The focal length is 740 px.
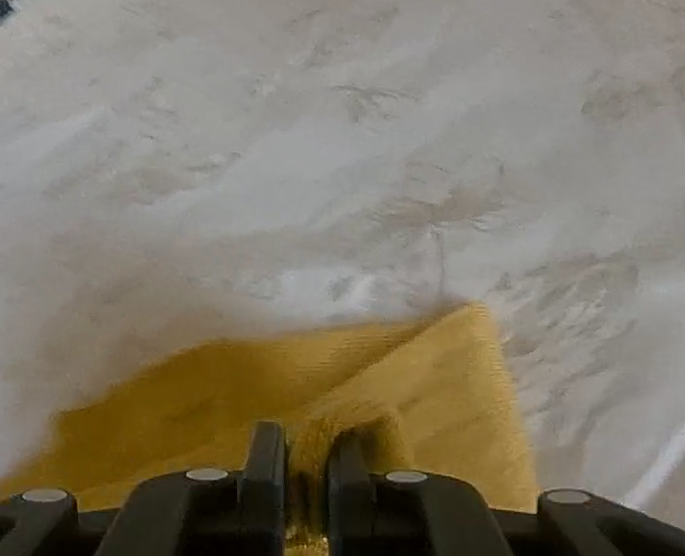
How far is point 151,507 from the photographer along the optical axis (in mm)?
88

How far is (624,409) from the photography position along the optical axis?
0.157 metres

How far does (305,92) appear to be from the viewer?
0.348m

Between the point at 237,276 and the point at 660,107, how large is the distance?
156 millimetres

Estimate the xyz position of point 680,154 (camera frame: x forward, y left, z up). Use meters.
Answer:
(0.207, -0.103, 0.037)

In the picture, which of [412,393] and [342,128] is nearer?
[412,393]

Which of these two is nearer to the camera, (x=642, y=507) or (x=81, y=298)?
(x=642, y=507)

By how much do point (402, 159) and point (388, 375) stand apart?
0.112m

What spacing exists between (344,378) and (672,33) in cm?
18.3

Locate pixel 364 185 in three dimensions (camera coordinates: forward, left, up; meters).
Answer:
(0.267, -0.008, 0.033)

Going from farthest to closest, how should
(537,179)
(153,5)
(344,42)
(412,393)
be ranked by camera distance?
(153,5) > (344,42) > (537,179) > (412,393)

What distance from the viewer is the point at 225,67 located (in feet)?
1.396

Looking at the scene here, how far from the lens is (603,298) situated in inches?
7.21

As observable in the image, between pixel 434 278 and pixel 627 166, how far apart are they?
0.228 feet

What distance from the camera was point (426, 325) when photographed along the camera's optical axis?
0.200 metres

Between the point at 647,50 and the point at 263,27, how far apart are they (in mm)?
264

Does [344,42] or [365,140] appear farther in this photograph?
[344,42]

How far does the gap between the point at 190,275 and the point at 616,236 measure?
0.153 m

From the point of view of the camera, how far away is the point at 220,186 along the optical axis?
0.315 meters

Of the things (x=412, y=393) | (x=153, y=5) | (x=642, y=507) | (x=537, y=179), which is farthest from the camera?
(x=153, y=5)

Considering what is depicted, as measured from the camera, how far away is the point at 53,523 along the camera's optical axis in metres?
0.080

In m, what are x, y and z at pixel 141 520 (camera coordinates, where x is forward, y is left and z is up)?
(0.084, 0.024, -0.029)

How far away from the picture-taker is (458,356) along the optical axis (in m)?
0.182
